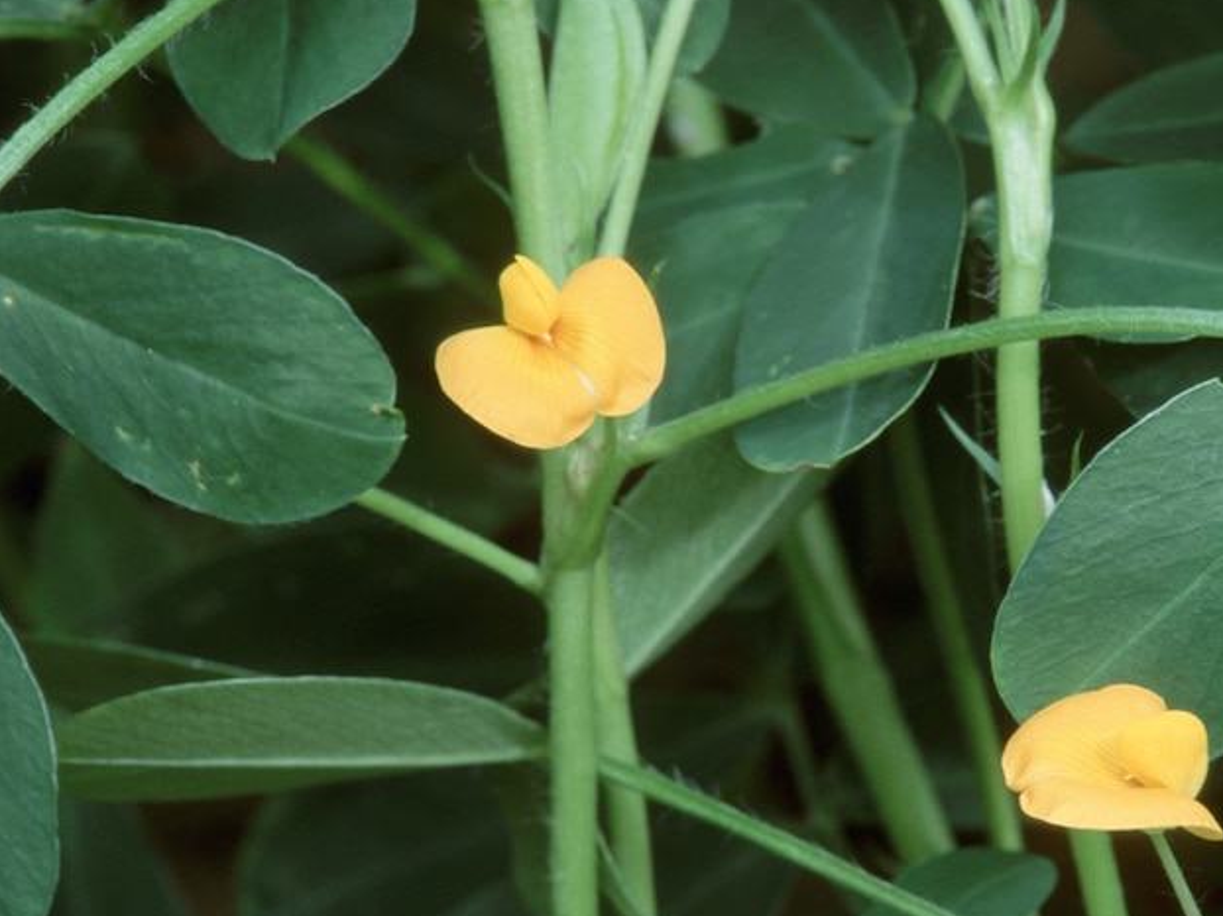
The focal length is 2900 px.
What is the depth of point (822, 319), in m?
0.211
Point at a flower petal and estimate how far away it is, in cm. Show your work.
Position in the image: (1115, 808)
Opposite edges: (1019, 797), (1220, 824)
Span in pixels = √((1220 - 1019)² + (824 - 797)²) = 203 px
True span ≈ 1.2 cm
Depth = focal length × true span / span in pixels = 2900 × 1.2 / 203 = 17.1 cm
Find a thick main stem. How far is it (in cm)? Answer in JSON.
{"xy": [575, 883], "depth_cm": 20.5}
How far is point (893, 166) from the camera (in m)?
0.221
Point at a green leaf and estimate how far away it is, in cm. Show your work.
Position in the image: (282, 736)
Opposite edges: (58, 747), (533, 724)
Span in pixels = √((533 - 58)² + (747 - 724)²) = 476 px
True span ≈ 3.3 cm
Depth = focal length × true span / span in pixels = 2900 × 3.3 / 476 = 20.1 cm
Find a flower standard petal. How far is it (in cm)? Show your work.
Position in the image: (1111, 763)
Opposite edges: (1005, 751), (1206, 775)
Span in pixels = √((1206 - 1005)² + (775 - 751)²) = 202 px
True span ≈ 1.2 cm
Depth = focal length × true span / span in pixels = 2900 × 1.2 / 202 = 17.2 cm
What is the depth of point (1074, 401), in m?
0.250
